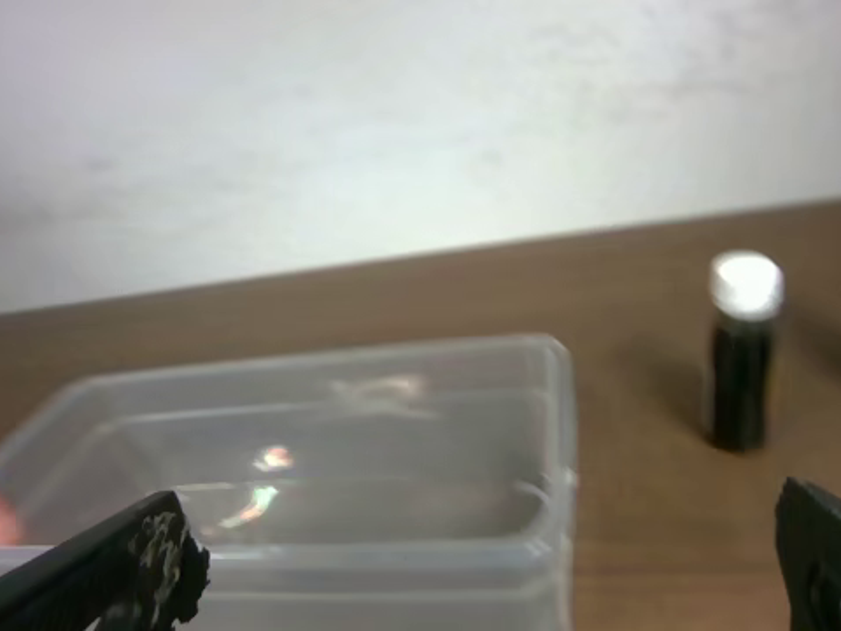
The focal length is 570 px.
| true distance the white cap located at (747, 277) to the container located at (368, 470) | 25.3 centimeters. |
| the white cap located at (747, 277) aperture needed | 3.4 centimeters. |
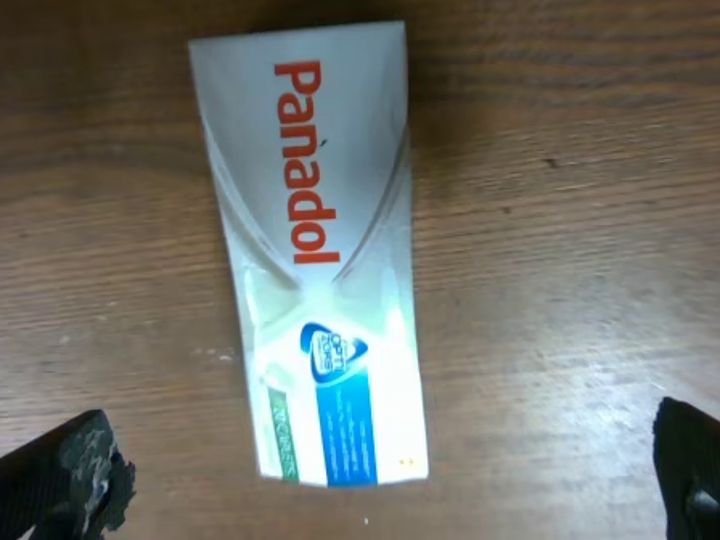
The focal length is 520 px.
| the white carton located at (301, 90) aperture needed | 4.6 centimeters. |
